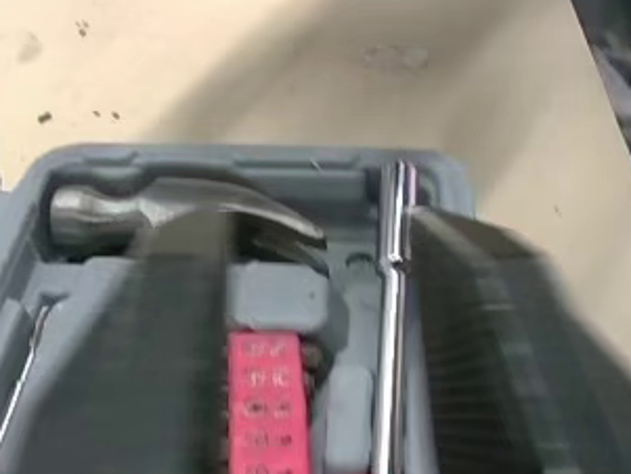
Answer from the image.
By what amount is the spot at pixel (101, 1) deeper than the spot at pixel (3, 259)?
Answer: My estimate is 12.7 cm.
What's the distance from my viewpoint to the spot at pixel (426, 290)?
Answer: Roughly 8.8 cm from the viewpoint.
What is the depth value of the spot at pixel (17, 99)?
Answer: 27.2 cm from the camera.
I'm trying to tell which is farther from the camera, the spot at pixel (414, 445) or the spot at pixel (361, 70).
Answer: The spot at pixel (361, 70) is the more distant one.
